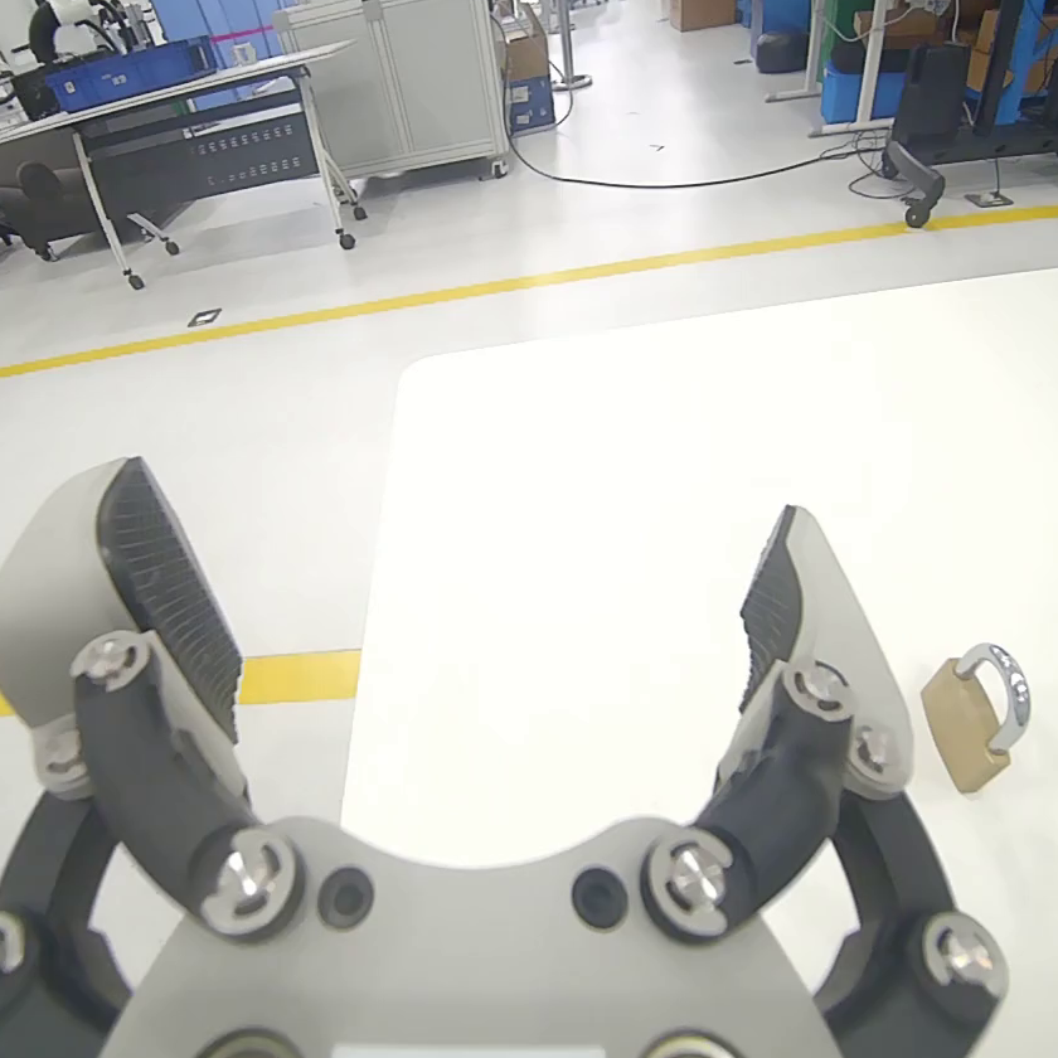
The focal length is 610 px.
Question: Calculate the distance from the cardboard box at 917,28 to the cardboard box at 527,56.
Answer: Roughly 1.960 metres.

